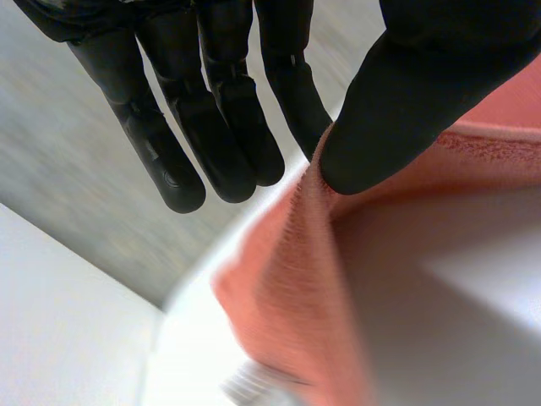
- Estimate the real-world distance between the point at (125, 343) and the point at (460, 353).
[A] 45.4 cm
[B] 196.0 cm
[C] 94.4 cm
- [A]
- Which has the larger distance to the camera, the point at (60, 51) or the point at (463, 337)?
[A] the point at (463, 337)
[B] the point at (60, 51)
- [B]
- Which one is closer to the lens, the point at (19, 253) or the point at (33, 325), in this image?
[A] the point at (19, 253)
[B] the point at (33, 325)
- [B]
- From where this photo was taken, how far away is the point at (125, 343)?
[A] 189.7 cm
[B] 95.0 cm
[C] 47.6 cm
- [C]
